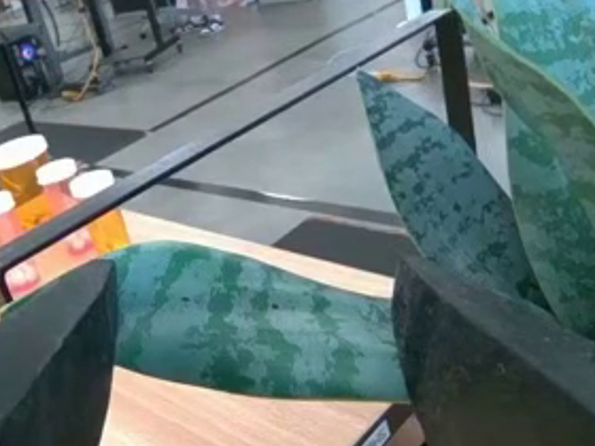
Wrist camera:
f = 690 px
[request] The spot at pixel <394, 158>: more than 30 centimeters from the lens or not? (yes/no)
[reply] no
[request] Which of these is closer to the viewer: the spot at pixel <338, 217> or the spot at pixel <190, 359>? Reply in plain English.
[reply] The nearer to the camera, of the spot at pixel <338, 217> and the spot at pixel <190, 359>, is the spot at pixel <190, 359>.
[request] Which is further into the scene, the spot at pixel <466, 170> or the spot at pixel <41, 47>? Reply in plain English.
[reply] Of the spot at pixel <466, 170> and the spot at pixel <41, 47>, the one sitting further away is the spot at pixel <41, 47>.
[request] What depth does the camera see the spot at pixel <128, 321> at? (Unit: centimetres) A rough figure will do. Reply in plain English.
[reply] Judging by eye, the spot at pixel <128, 321> is 12 centimeters from the camera.
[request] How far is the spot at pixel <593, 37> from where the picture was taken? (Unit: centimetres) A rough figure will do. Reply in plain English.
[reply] The spot at pixel <593, 37> appears at a camera distance of 18 centimeters.
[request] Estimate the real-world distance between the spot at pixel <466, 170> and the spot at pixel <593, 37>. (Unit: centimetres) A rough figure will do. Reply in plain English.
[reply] Measured in 3D, the distance from the spot at pixel <466, 170> to the spot at pixel <593, 37> is 5 centimeters.
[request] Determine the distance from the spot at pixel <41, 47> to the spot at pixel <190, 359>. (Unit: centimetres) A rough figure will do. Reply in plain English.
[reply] Between the spot at pixel <41, 47> and the spot at pixel <190, 359>, the distance is 476 centimeters.
